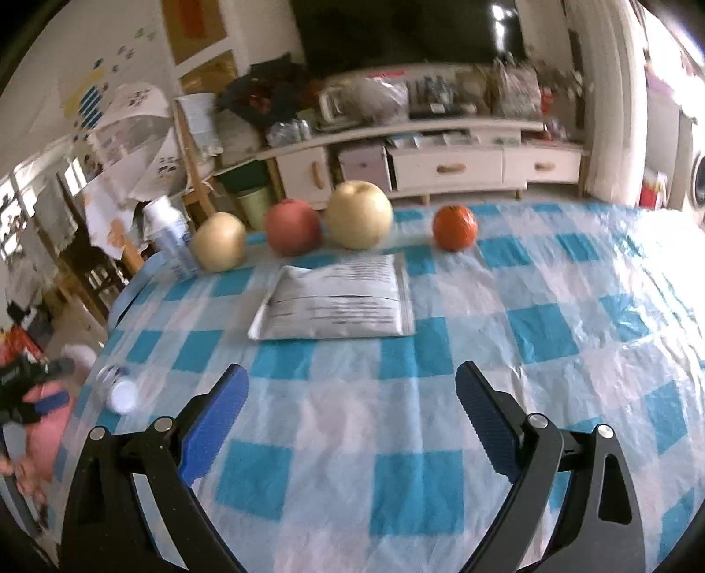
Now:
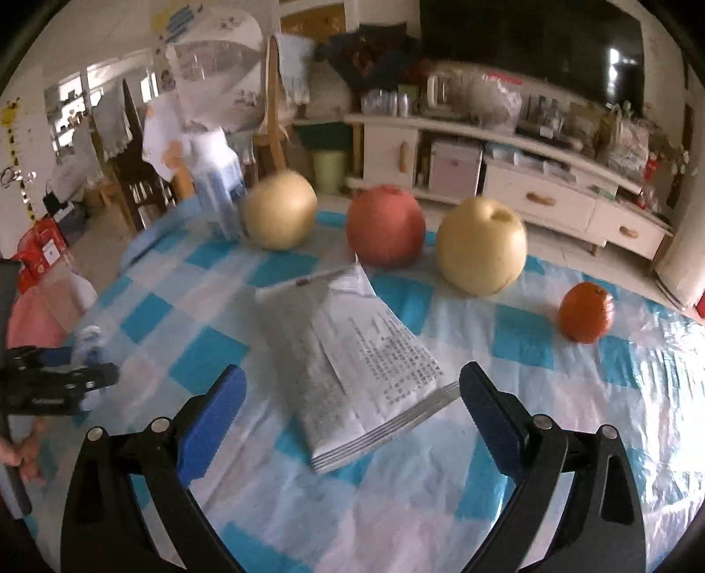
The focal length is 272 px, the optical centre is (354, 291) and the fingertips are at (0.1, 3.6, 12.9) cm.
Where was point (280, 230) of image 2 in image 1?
[224, 255]
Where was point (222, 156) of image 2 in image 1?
[170, 214]
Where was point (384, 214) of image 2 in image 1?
[285, 219]
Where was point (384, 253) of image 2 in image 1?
[294, 245]
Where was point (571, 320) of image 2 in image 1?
[442, 237]
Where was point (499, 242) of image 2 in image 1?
[360, 205]
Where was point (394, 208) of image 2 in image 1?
[290, 212]
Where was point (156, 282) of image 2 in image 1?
[144, 322]
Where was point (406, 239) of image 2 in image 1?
[306, 230]
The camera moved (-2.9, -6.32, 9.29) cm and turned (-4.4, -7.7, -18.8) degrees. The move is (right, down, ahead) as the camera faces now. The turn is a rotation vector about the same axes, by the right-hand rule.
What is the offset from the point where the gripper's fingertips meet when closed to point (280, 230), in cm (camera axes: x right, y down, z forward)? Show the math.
Match in image 1: (224, 255)
Lens distortion: too large to triangulate
Depth by eye ≈ 24.9 cm
Right of the camera ≈ -7.1 cm
Down from the camera ≈ -5.9 cm
Offset = (right, down, depth) - fingertips = (-7.1, -5.9, 24.9) - (0.1, 3.6, 12.9) = (-7.2, -9.5, 12.0) cm
Between the fingers? no
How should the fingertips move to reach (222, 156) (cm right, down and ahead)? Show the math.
Match in image 1: (170, 214)
Lens distortion: too large to triangulate
Depth by eye ≈ 23.6 cm
Right of the camera ≈ -13.9 cm
Down from the camera ≈ -14.3 cm
Offset = (right, down, depth) - fingertips = (-13.9, -14.3, 23.6) - (0.1, 3.6, 12.9) = (-14.0, -17.9, 10.7) cm
Between the fingers? no
